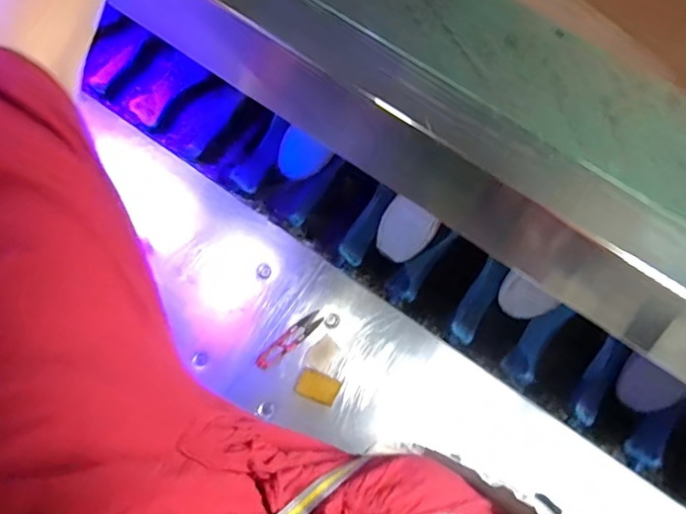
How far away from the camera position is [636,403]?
76.5 cm

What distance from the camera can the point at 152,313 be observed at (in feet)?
0.852

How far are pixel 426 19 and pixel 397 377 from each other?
0.473 meters

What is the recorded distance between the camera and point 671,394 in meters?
0.753

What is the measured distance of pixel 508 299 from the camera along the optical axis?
797mm

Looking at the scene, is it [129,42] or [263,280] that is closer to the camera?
[263,280]

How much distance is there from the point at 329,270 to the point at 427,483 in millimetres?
471

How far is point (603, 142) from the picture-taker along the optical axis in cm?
34.8

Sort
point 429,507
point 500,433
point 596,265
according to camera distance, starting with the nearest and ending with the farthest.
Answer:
point 429,507 < point 596,265 < point 500,433

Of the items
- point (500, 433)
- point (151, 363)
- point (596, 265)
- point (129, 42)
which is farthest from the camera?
point (129, 42)

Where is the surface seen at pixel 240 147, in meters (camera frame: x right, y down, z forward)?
(-0.180, -0.192, 0.986)

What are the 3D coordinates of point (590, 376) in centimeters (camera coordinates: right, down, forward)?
(34.4, 16.5, 77.7)

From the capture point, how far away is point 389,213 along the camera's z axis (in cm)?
81.7

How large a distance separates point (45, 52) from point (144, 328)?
13.9 cm

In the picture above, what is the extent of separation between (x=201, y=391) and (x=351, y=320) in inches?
19.16

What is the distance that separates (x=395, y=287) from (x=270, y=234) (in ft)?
0.639

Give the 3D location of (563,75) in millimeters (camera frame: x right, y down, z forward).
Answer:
(142, -117, 360)

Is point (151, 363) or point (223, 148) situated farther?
point (223, 148)

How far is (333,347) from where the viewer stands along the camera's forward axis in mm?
726

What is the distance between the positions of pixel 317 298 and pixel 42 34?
52.4cm

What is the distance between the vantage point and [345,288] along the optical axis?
0.755m

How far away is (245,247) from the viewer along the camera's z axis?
2.547 feet

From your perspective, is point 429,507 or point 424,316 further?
point 424,316
